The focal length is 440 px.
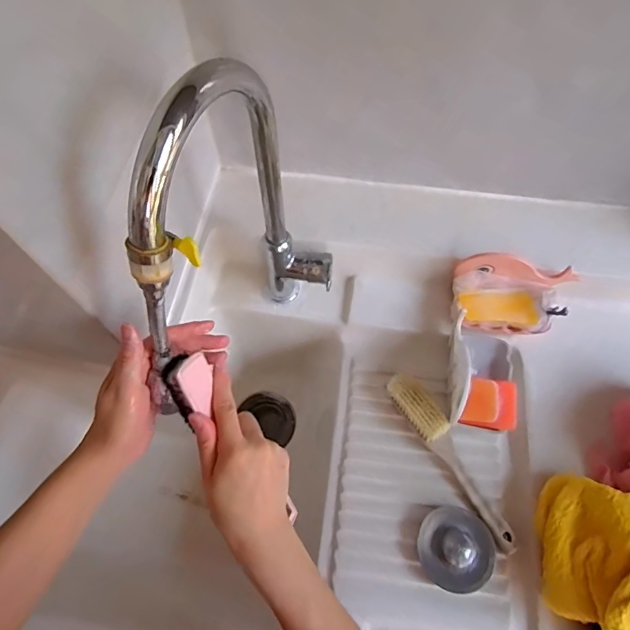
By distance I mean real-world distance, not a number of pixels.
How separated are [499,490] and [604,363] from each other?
23.9 cm

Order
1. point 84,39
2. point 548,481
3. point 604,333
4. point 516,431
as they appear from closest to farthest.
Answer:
point 84,39 < point 548,481 < point 516,431 < point 604,333

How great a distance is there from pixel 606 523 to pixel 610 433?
132 millimetres

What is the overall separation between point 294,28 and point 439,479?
0.547 m

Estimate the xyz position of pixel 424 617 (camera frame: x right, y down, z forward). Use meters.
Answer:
(0.117, 0.324, 0.471)

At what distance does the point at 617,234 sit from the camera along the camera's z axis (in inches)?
25.33

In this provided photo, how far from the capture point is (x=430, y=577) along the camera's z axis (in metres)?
0.480

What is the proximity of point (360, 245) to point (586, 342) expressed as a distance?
347 millimetres

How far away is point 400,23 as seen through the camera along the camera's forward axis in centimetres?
49.7

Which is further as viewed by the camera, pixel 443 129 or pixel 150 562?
pixel 150 562

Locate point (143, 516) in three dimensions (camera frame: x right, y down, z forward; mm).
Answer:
(-258, 304, 662)

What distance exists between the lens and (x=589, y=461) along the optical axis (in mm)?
538

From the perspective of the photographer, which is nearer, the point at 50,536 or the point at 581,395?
the point at 50,536

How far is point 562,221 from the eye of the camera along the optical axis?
645mm

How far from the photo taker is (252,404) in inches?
31.06

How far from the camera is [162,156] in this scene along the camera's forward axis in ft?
0.925

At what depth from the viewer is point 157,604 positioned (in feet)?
2.137

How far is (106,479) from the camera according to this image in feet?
1.218

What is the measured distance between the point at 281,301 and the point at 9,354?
1.230 ft

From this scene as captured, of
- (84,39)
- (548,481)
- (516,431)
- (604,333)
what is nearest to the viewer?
(84,39)

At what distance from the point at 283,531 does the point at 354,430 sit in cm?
19.7

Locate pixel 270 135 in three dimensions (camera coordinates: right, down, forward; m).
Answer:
(-0.041, -0.167, 0.410)

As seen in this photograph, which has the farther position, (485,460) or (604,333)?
(604,333)
